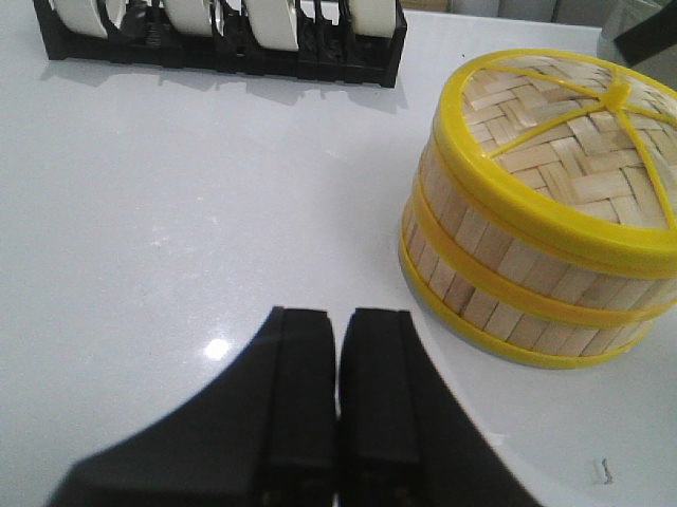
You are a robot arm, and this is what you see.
So how far away from us is point [573, 130] in this picture? 33.1 cm
Could you figure out which of point [240, 379] and point [606, 367] is farther away? point [606, 367]
Which of the two, point [214, 220] or point [586, 51], is further from the camera? point [586, 51]
